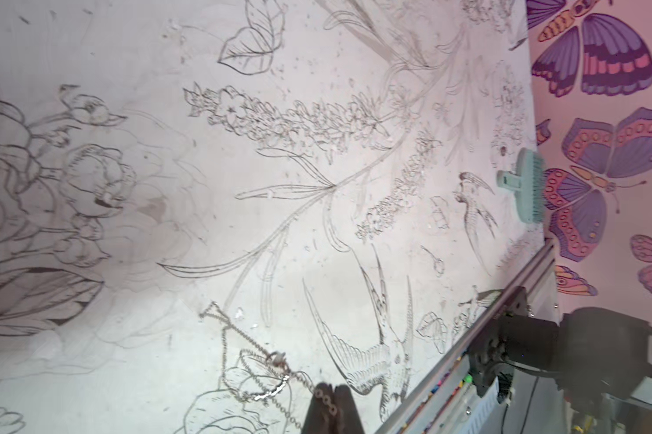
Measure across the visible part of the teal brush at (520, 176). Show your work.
Actual size ≈ 10.7 cm
Opposite edges: (520, 151), (520, 218)
Apparent size = 218 − 151 = 67 px
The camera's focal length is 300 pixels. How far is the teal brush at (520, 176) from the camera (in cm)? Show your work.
Depth = focal length × actual size ÷ apparent size = 300 × 10.7 ÷ 67 = 47.9 cm
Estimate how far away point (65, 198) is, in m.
0.133
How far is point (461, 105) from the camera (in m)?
0.370
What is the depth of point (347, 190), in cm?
24.5
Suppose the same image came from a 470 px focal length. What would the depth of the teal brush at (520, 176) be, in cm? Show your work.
Depth = focal length × actual size ÷ apparent size = 470 × 10.7 ÷ 67 = 75.1 cm
